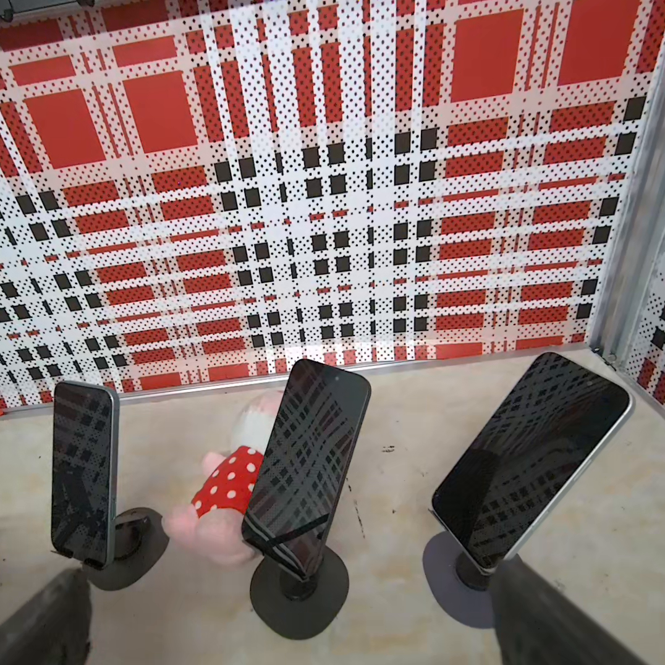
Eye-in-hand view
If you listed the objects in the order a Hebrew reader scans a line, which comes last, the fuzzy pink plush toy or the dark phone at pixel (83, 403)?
The dark phone
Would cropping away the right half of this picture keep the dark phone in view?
Yes
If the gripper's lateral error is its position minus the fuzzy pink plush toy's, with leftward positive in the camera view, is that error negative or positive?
Negative
